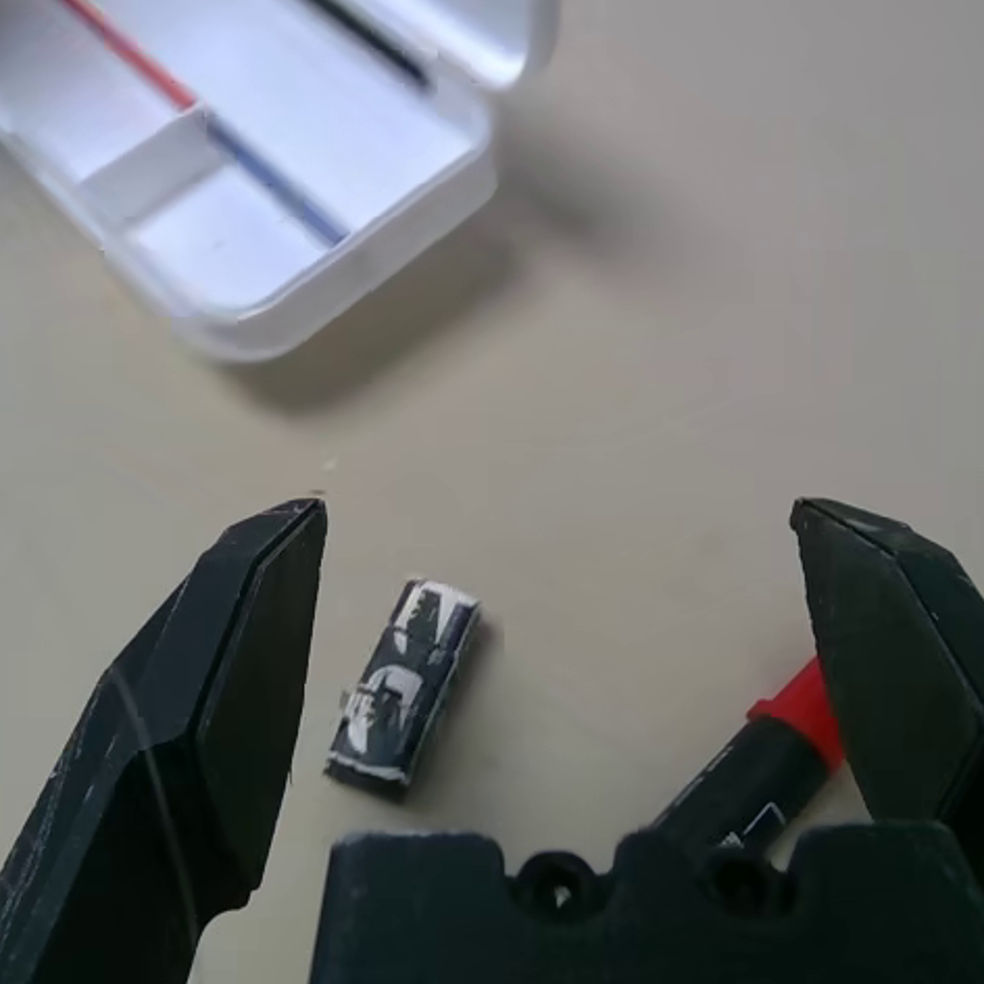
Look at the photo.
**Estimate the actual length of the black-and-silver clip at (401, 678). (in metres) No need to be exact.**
0.04 metres

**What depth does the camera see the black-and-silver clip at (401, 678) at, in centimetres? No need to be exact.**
16 centimetres

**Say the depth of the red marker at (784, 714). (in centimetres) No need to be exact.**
16 centimetres

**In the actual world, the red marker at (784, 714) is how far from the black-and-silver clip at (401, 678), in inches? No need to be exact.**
3 inches

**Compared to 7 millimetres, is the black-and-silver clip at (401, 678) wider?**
Yes

